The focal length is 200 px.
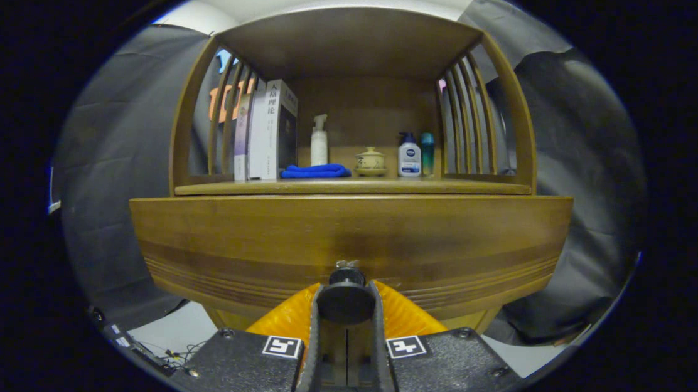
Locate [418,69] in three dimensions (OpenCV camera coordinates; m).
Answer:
(0.198, -0.419, 0.441)

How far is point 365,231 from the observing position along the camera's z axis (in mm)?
140

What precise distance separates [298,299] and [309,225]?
0.06 meters

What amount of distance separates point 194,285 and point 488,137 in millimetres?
519

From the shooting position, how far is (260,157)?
391mm

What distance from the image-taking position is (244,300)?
148 mm

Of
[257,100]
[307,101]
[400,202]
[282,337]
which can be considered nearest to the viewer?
[282,337]

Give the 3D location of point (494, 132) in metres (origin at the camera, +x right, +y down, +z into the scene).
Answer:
(0.272, -0.142, 0.286)

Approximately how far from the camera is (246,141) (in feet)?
1.26

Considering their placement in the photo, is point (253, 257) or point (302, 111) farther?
point (302, 111)

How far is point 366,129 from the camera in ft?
1.76

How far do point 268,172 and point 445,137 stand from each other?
1.525 ft

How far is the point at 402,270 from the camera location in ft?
0.47

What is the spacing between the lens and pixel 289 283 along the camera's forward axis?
146 mm

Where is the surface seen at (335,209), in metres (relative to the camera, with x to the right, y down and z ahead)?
(-0.009, 0.011, 0.139)

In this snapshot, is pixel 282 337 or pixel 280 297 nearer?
pixel 282 337

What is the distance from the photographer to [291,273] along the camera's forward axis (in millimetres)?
145

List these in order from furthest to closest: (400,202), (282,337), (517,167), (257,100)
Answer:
(257,100) → (517,167) → (400,202) → (282,337)

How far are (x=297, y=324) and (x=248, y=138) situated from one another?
0.42 meters

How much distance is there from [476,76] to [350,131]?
0.38 metres

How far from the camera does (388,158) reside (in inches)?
21.43

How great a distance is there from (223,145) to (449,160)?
555 millimetres

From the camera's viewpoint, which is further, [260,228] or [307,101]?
[307,101]
